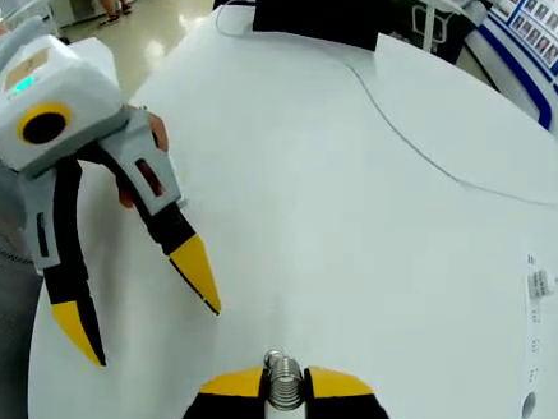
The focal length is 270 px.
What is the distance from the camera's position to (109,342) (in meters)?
0.172

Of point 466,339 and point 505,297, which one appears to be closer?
point 466,339

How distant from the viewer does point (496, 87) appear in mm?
2003

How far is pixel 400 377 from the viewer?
0.603 feet

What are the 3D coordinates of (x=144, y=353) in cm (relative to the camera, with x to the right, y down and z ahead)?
(-10.9, 11.1, 17.4)

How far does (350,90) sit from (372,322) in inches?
11.85

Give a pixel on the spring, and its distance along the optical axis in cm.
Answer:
(282,380), 9.6 cm

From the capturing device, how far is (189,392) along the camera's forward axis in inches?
6.48

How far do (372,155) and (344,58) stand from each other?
0.216 meters

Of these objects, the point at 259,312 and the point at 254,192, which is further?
the point at 254,192

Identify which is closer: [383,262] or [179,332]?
[179,332]

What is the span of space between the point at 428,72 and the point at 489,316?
1.471 feet

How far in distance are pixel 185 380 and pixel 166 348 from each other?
30 millimetres

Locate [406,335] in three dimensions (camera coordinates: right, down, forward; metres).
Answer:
(0.114, 0.109, 0.203)

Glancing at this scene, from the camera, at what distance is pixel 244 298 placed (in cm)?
20.5

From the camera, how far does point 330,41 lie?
1.364 ft

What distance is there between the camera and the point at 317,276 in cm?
22.0

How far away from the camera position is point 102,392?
15.0 centimetres
